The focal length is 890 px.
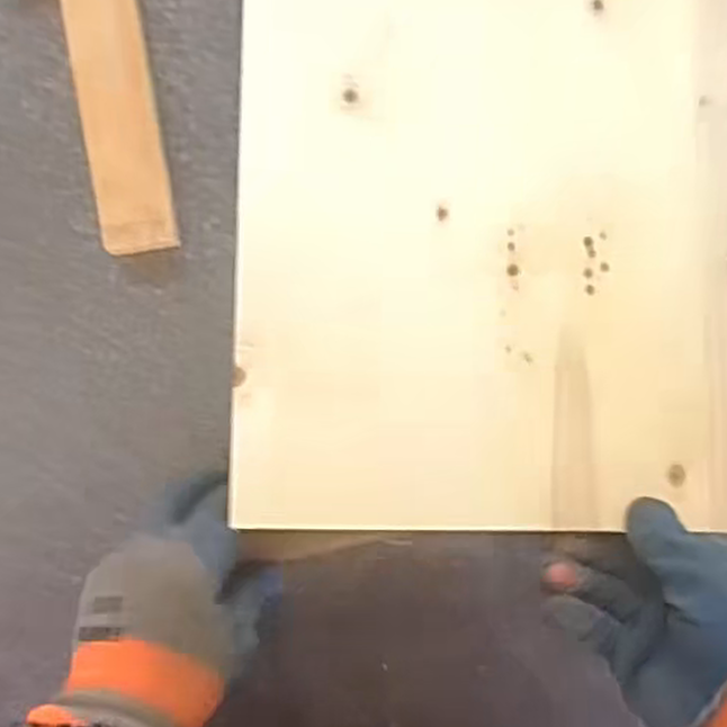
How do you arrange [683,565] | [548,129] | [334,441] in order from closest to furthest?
[683,565]
[334,441]
[548,129]

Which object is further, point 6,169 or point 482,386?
point 6,169

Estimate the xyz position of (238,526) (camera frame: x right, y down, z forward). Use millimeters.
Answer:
(-64, 85, 456)

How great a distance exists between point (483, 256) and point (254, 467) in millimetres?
169

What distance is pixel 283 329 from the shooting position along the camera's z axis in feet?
1.590

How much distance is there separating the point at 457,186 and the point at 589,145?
0.081 meters

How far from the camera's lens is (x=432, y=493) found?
46.2 centimetres

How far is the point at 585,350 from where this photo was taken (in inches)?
18.97

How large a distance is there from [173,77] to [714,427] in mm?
366

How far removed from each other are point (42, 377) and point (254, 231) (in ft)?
0.510

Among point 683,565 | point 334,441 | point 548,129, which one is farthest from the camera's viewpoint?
point 548,129

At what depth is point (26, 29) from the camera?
0.549 meters

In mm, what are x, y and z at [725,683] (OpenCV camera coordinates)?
(167, 147, 386)

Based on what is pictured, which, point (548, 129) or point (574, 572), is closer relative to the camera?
point (574, 572)

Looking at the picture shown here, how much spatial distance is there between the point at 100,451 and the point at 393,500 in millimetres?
186

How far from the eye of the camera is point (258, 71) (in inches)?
20.30

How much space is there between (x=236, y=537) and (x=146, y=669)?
8.4 cm

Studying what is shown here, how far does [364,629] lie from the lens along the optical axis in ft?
1.731

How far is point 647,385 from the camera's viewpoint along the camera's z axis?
0.477 meters

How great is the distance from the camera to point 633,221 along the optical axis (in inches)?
19.78

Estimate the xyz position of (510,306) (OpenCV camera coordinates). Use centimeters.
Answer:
(8.1, -3.0, 48.8)

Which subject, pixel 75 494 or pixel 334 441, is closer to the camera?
pixel 334 441

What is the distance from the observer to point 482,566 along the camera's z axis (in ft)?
1.749
